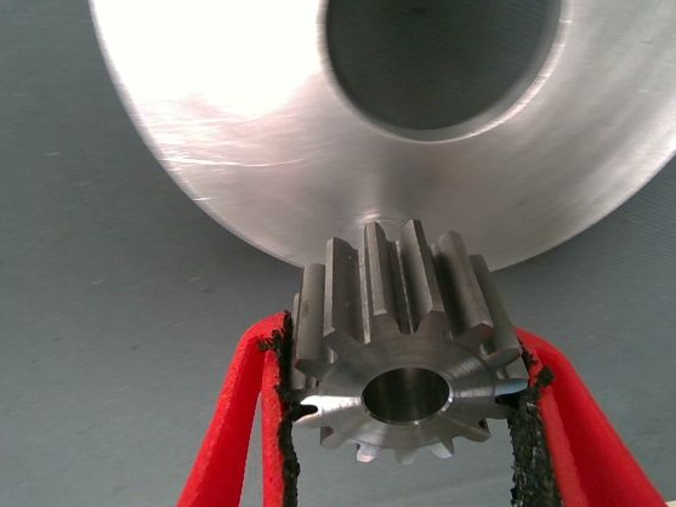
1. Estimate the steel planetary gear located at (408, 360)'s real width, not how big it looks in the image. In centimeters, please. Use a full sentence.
From the image, the width of the steel planetary gear located at (408, 360) is estimated at 3.6 cm.
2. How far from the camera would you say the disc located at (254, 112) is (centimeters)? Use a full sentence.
The camera sees the disc located at (254, 112) at a depth of 10.5 cm.
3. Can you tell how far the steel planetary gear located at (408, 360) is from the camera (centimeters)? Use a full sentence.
The steel planetary gear located at (408, 360) has a depth from the camera of 7.6 cm.
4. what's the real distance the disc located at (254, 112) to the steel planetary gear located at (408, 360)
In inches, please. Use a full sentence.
The disc located at (254, 112) and the steel planetary gear located at (408, 360) sit about 2.5 in from each other.
